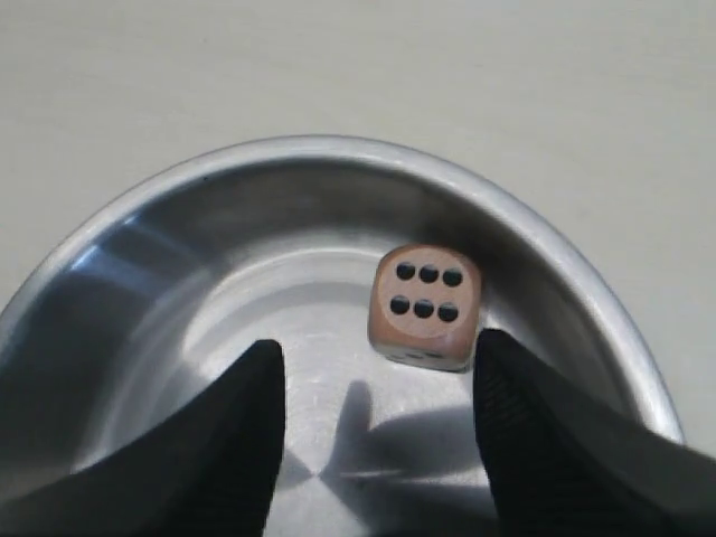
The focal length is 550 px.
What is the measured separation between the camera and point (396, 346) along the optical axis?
147 millimetres

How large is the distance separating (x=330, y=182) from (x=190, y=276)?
0.190ft

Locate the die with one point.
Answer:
(427,302)

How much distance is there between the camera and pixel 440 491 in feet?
0.512

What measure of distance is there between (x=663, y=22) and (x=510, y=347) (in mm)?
157

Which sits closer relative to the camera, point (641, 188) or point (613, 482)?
point (613, 482)

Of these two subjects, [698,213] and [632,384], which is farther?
[698,213]

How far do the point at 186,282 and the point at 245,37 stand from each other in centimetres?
10.9

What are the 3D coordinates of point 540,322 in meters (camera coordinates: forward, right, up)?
(0.144, 0.048, -0.020)

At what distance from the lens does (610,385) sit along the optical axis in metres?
0.123

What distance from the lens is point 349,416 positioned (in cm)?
16.7

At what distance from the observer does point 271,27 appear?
227 millimetres

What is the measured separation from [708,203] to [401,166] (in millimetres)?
105

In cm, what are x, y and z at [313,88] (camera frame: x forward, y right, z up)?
(21.3, -1.7, 6.1)

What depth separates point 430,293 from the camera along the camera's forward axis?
145 millimetres

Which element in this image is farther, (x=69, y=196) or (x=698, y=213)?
(x=69, y=196)

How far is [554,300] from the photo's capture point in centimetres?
13.2

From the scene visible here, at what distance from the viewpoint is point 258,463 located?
0.097 m
